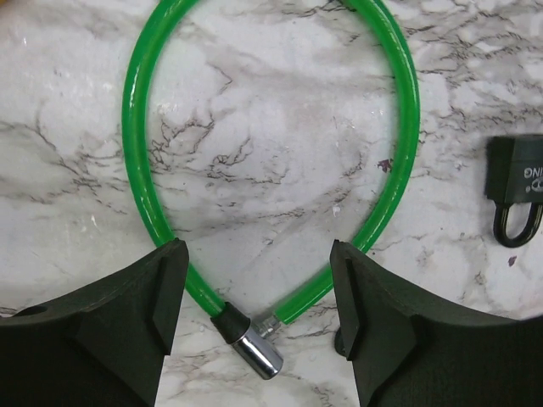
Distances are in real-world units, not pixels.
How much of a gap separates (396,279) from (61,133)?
18.9 cm

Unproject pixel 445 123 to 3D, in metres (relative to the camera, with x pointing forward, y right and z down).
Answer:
(0.238, 0.123, -0.061)

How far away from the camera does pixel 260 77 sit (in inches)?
7.98

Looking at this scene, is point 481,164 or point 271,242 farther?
point 481,164

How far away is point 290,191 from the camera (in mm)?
222

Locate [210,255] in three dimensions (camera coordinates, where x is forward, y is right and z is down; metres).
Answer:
(0.219, -0.042, 0.032)

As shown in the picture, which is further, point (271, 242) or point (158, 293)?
point (271, 242)

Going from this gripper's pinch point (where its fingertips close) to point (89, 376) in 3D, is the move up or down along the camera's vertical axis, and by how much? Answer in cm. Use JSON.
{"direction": "down", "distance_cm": 1.8}

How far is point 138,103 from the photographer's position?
0.183m

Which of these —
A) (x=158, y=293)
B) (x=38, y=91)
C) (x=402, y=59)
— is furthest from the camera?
(x=402, y=59)

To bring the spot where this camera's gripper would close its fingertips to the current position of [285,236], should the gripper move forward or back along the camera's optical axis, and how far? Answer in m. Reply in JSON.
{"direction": "forward", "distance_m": 0.079}

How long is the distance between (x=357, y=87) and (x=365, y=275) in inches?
6.14

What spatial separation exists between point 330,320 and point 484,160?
0.557ft

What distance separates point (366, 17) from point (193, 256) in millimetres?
185

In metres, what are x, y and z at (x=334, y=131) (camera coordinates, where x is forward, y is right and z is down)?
(0.220, 0.040, -0.051)

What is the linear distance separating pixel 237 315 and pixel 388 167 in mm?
145

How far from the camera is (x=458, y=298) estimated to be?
275 millimetres

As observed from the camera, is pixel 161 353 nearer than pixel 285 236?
Yes

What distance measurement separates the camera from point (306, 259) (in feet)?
0.773

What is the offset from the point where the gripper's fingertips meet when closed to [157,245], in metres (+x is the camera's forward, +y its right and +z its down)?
(0.050, -0.064, 0.004)

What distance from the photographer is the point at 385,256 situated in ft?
0.821

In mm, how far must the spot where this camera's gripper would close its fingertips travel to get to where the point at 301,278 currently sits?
98

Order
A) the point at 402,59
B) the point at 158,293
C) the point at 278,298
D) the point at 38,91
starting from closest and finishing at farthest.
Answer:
the point at 158,293 → the point at 38,91 → the point at 402,59 → the point at 278,298

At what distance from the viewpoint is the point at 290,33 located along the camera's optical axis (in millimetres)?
201

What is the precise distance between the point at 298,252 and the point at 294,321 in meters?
0.054

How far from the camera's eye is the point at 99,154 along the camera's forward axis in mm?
192

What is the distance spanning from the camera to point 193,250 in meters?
0.216
